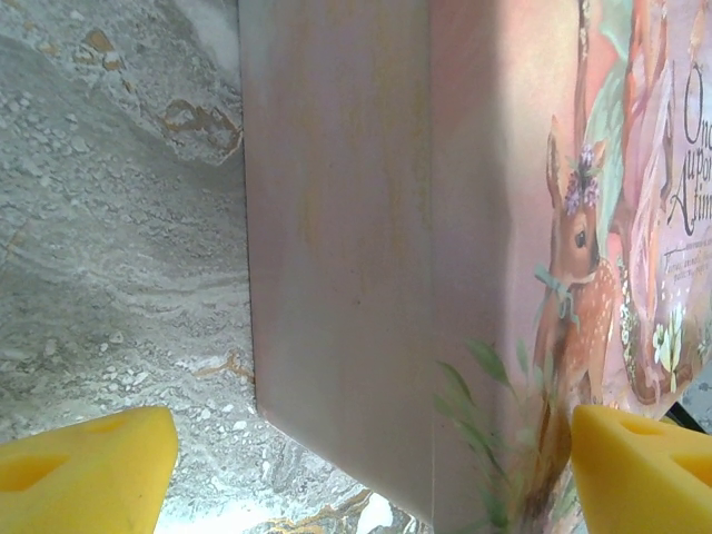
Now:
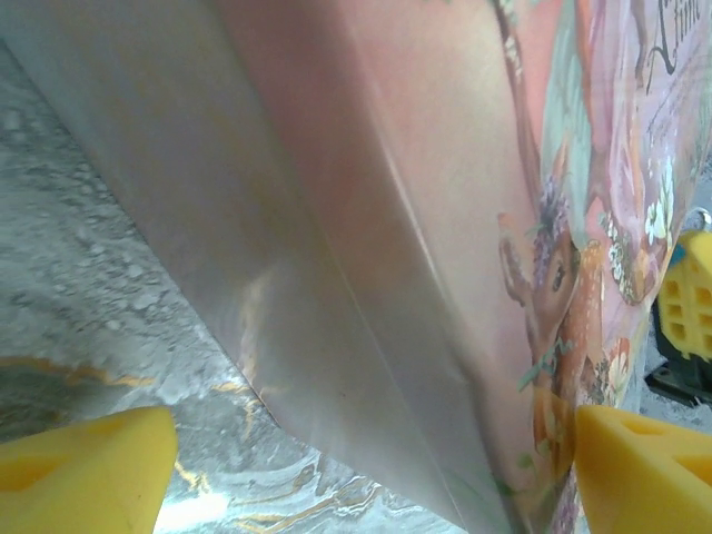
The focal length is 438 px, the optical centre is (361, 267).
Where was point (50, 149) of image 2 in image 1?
[82, 361]
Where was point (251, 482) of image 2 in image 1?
out of view
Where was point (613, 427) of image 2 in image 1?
on the gripper
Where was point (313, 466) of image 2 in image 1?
out of view
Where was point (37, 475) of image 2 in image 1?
on the gripper
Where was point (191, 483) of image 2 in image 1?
out of view
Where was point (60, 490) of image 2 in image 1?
on the gripper
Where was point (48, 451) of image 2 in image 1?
on the gripper
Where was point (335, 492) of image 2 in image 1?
out of view
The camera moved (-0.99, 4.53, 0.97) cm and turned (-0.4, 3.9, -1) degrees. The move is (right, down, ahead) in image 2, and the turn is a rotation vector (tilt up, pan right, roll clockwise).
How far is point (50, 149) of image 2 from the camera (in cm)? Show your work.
In image 1: (82, 361)
Lens distortion: small
With the camera's turn undone = (82, 361) rotated by (0.4, -3.9, 1) degrees = (37, 357)
Shift in y = 357 − 149 = 208 px
Pixels from centre = 357 − 267 = 90 px
Depth = (focal length × move down − pixels from centre × move ahead) / shift = (438 × 4.53 − 90 × 0.97) / 208 = (1984.14 − 87.3) / 208 = 1896.84 / 208 = 9.1 cm
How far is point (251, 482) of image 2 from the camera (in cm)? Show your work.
In image 1: out of view, so can't triangulate
Depth ≈ 13.5 cm
